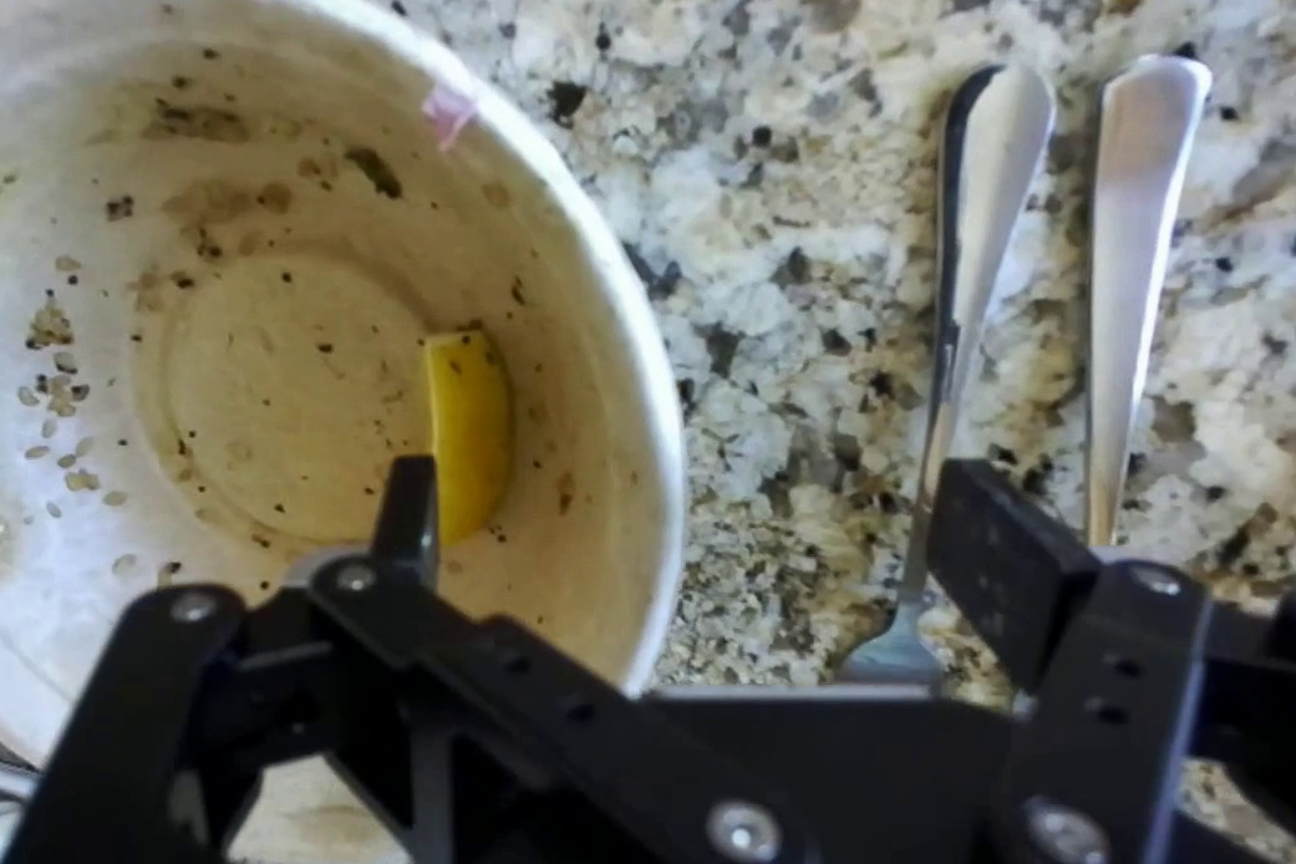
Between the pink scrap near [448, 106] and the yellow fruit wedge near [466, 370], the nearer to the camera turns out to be the pink scrap.
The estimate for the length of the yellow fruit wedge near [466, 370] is 5.2 cm.
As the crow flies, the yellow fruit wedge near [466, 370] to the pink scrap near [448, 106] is 7.8 cm.
